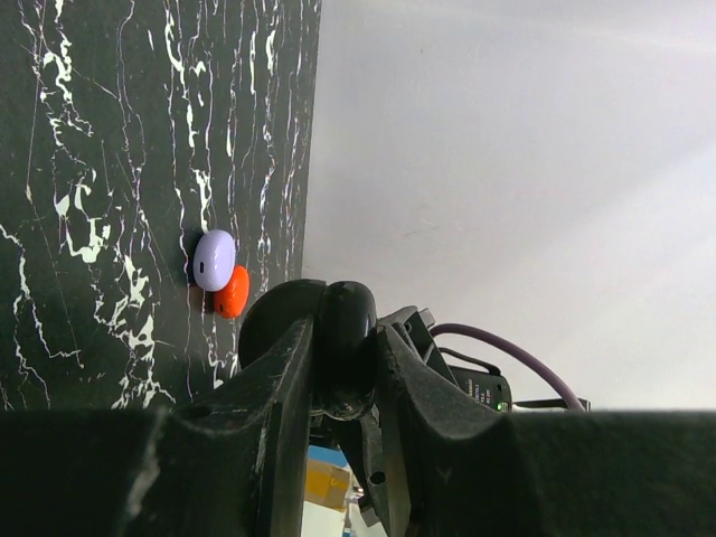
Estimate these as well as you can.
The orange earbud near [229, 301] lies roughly 0.261 m from the fingertips.
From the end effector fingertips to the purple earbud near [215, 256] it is 0.213 m.
